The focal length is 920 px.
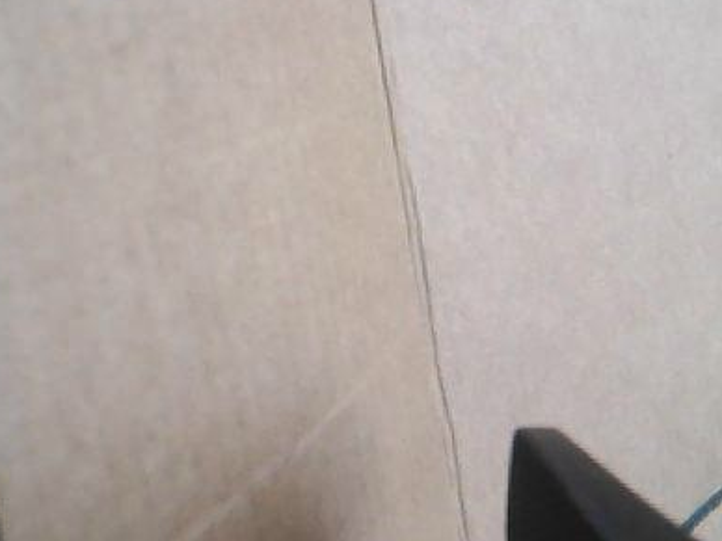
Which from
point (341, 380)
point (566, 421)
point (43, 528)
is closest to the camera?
point (43, 528)

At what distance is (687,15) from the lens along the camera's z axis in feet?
0.75

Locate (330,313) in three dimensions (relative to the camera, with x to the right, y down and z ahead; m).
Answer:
(-0.005, 0.007, 0.143)

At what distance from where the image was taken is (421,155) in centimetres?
17.0

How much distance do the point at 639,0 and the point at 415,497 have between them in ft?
0.41

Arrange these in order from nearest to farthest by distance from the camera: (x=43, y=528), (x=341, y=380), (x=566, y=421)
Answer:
(x=43, y=528), (x=341, y=380), (x=566, y=421)

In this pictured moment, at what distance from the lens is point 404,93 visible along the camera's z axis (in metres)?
0.17

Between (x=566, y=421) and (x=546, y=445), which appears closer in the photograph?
(x=546, y=445)

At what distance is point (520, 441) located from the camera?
0.375ft

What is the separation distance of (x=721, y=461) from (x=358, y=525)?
14.4 cm

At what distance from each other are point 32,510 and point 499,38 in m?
0.13

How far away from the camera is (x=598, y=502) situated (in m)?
0.10

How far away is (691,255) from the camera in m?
0.24

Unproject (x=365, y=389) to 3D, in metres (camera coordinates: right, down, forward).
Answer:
(0.001, 0.019, 0.151)

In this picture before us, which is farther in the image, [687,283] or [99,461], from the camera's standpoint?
[687,283]

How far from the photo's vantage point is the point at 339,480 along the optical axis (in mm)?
146

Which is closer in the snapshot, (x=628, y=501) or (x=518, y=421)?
(x=628, y=501)

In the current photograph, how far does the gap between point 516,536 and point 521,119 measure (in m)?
0.10

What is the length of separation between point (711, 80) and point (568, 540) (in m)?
0.17

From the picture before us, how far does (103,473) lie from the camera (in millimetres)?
109

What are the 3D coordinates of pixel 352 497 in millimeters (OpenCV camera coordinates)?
(-1, 36, 148)

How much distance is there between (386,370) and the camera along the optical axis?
15.5 cm
